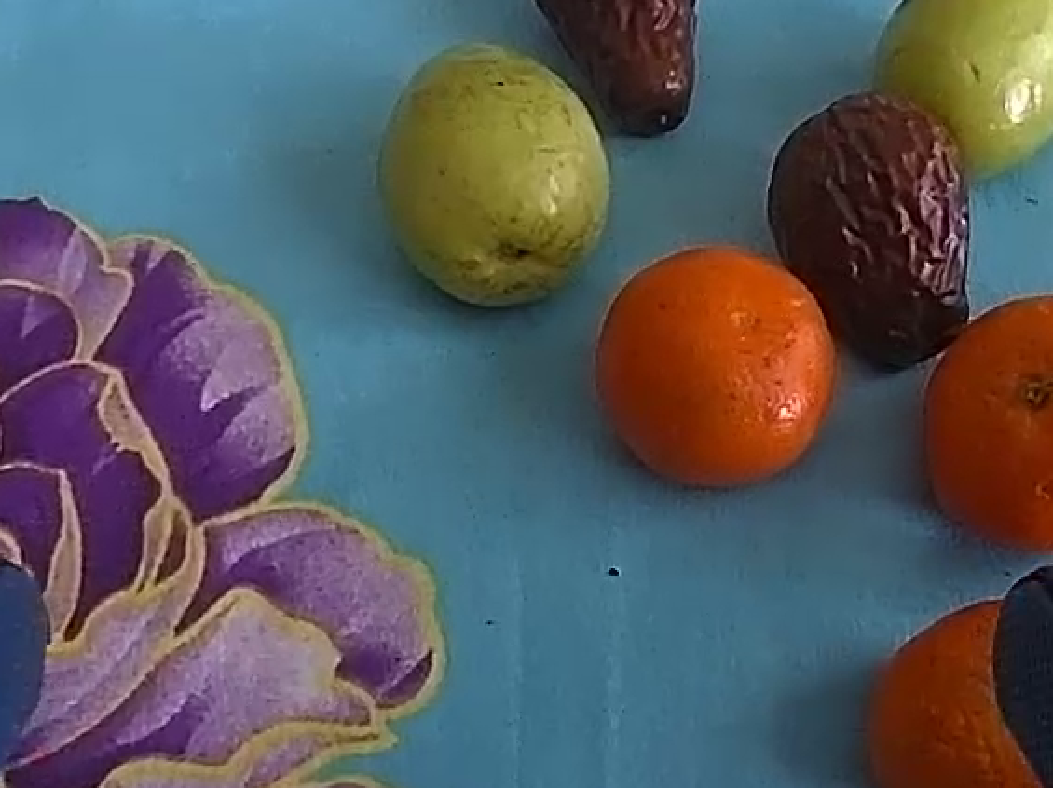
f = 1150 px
Operator: Suppose the round orange fruit seen at <951, 770> is centered in the frame; which way should the camera turn to center the large green fruit seen at <494, 189> instead, right or left?
[1] right
[2] left
Robot: 2
Operator: Rotating the picture 90 degrees counterclockwise, which would sit farther left, the large green fruit seen at <494, 189> or the round orange fruit seen at <951, 770>?
[1] the round orange fruit
[2] the large green fruit
Robot: 2
Operator: First claim: the round orange fruit seen at <951, 770> is closer to the camera than the large green fruit seen at <494, 189>. Second claim: the large green fruit seen at <494, 189> is closer to the camera than the round orange fruit seen at <951, 770>. Which should be rejected, the first claim or the second claim?
[1] the second claim
[2] the first claim
Robot: 1
Operator: From the viewpoint of someone facing the lens, which side is the large green fruit seen at <494, 189> on when compared to the round orange fruit seen at <951, 770>, right or left?
[1] right
[2] left
Robot: 1
Operator: If a photographer sorted just the round orange fruit seen at <951, 770> and the large green fruit seen at <494, 189> into near and far layers, would the round orange fruit seen at <951, 770> go in the background or the foreground?
[1] the background
[2] the foreground
Robot: 2
Operator: If a horizontal line swept down the image from its top edge, which would it touch first, the round orange fruit seen at <951, 770> or the large green fruit seen at <494, 189>?
[1] the round orange fruit
[2] the large green fruit
Robot: 2
